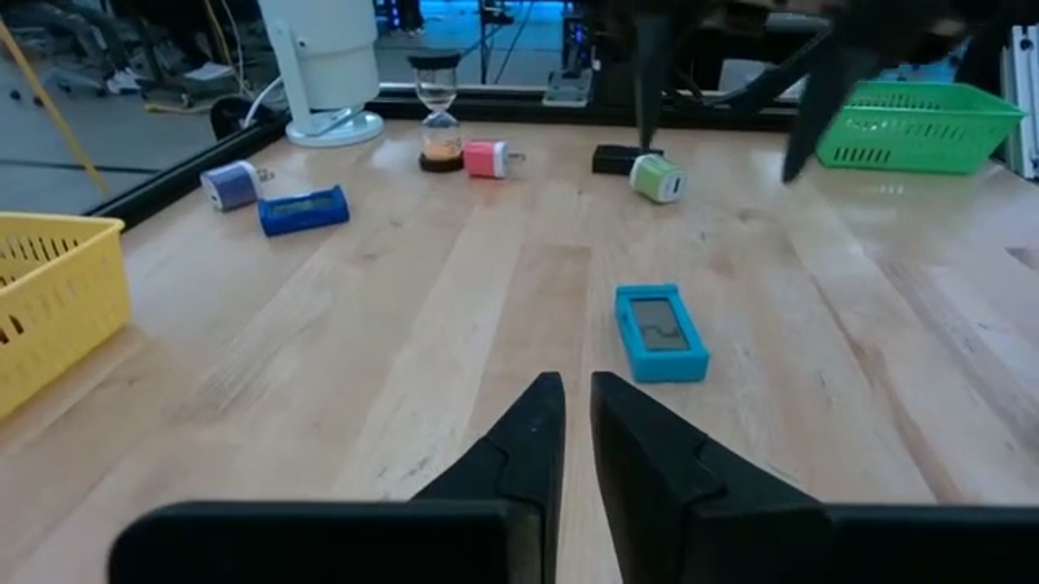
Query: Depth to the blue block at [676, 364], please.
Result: 0.250 meters.
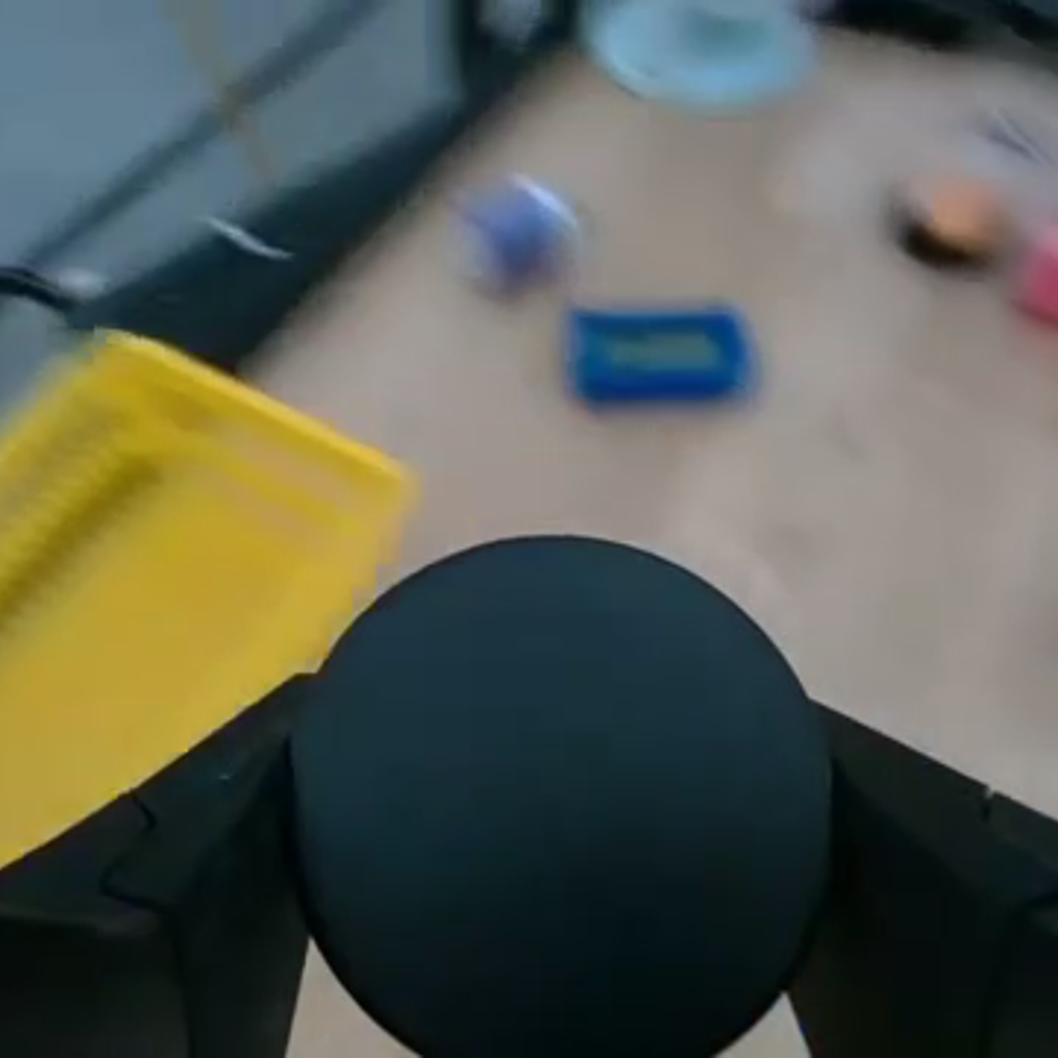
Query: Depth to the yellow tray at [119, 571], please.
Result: 0.303 meters.
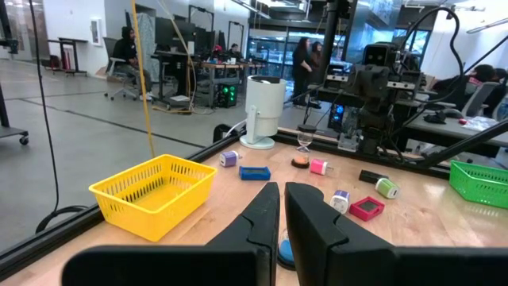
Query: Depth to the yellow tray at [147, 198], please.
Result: 0.414 meters.
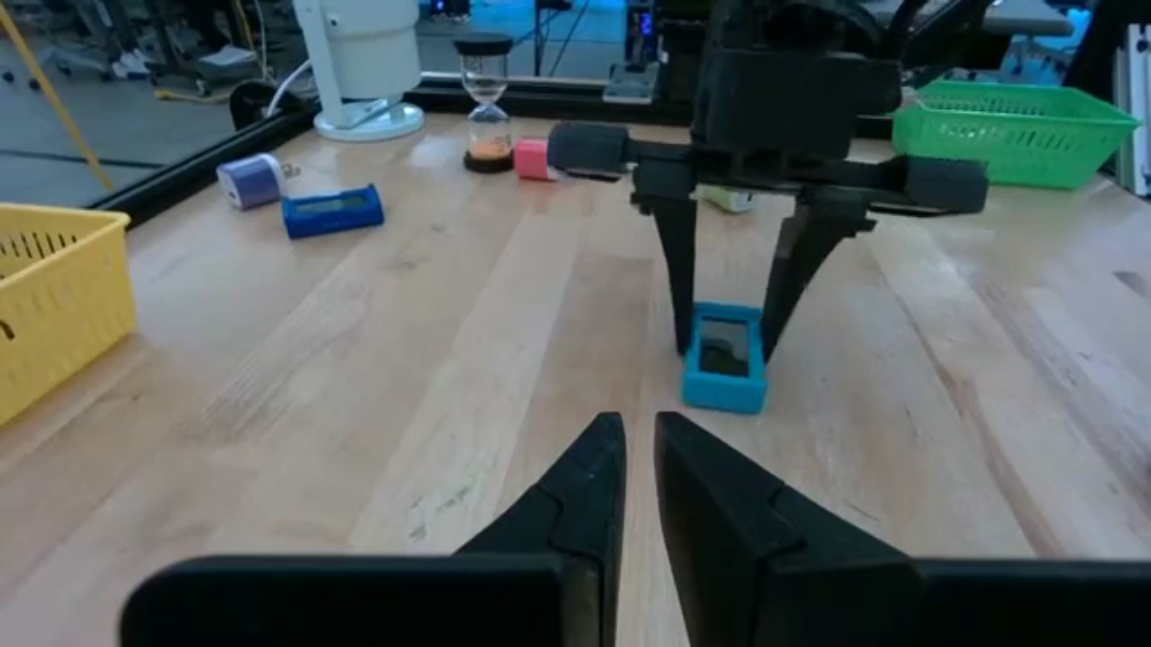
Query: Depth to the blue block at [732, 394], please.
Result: 0.249 meters.
